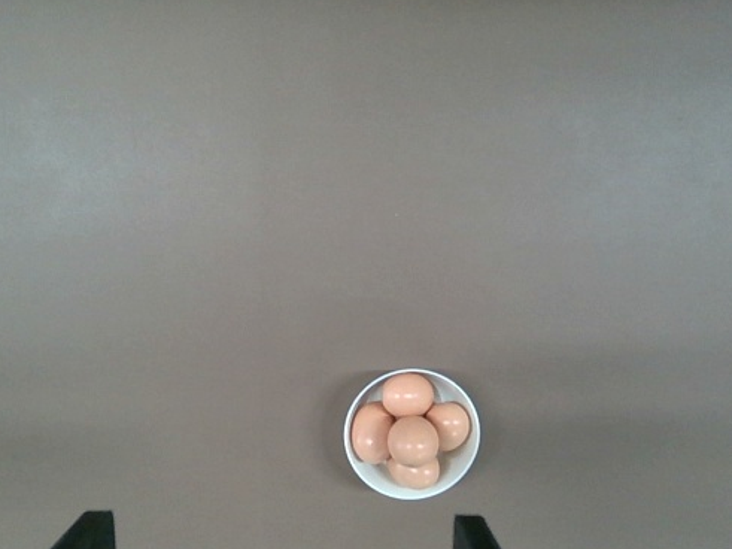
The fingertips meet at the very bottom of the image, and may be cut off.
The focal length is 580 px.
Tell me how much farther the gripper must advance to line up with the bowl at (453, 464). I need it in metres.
0.340 m

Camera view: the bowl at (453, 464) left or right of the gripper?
right

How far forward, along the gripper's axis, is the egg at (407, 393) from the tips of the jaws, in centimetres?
33.0 cm

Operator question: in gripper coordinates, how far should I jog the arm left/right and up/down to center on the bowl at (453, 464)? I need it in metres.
right by 0.127 m, down by 0.113 m

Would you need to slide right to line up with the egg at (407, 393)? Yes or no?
yes

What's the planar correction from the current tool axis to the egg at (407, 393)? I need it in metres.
right by 0.083 m, down by 0.044 m

